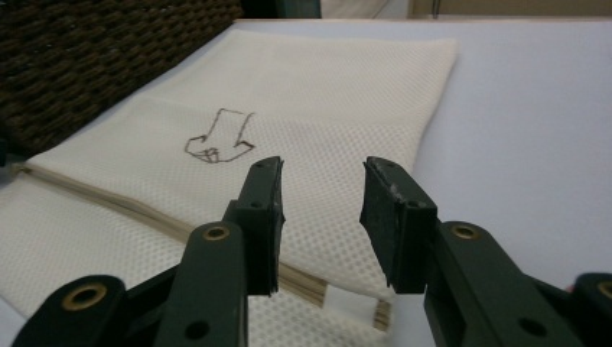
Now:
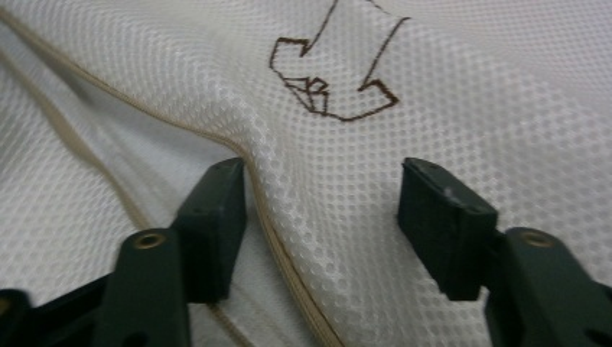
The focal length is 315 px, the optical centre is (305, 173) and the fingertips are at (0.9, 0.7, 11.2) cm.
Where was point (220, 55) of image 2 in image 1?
[157, 156]
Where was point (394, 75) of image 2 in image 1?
[250, 137]
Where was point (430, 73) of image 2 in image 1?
[268, 131]
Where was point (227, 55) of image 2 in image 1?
[161, 154]
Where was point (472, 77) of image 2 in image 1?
[292, 127]
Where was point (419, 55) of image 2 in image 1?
[260, 126]
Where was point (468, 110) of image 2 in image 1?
[291, 140]
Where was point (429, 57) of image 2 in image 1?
[266, 125]
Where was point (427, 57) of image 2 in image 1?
[265, 125]
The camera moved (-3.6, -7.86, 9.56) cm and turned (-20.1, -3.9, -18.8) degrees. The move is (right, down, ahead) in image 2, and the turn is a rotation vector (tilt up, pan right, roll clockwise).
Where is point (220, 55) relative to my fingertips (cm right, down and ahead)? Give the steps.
Same point in image 1: (157, 156)
Lens distortion: small
With the camera's turn undone = (157, 156) rotated by (20.1, 3.9, 18.8) degrees = (201, -7)
Parallax in y = -7 - 55 = -62 px
Pixels from centre = -7 - 173 = -180 px
Depth = (focal length × move down - pixels from centre × move ahead) / parallax = (315 × (-7.86) - (-180) × 9.56) / (-62) = (-2475.9 - (-1720.8)) / (-62) = -755.1 / (-62) = 12.2 cm
Right of the camera = (x - centre x) × depth / focal length = (220 - 305) × 12.2 / 315 = -3.3 cm
Down from the camera = (y - centre y) × depth / focal length = (55 - 173) × 12.2 / 315 = -4.6 cm
From the fingertips = (right, down, depth) - fingertips = (-3.3, -4.6, 12.2) - (0.9, 0.7, 11.2) = (-4.2, -5.3, 1.0) cm
Is that point where the fingertips would close? no
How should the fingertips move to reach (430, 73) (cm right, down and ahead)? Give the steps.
Same point in image 1: (268, 131)
Lens distortion: small
With the camera's turn undone = (268, 131) rotated by (20.1, 3.9, 18.8) degrees = (323, 2)
Parallax in x = 323 - 430 = -107 px
Pixels from centre = 323 - 305 = 18 px
Depth = (focal length × move right - pixels from centre × move ahead) / parallax = (315 × (-3.6) - 18 × 9.56) / (-107) = (-1134 - 172.08) / (-107) = -1306.08 / (-107) = 12.2 cm
Right of the camera = (x - centre x) × depth / focal length = (430 - 305) × 12.2 / 315 = 4.8 cm
Down from the camera = (y - centre y) × depth / focal length = (73 - 173) × 12.2 / 315 = -3.9 cm
From the fingertips = (right, down, depth) - fingertips = (4.8, -3.9, 12.2) - (0.9, 0.7, 11.2) = (3.9, -4.6, 1.0) cm
Is that point where the fingertips would close? no
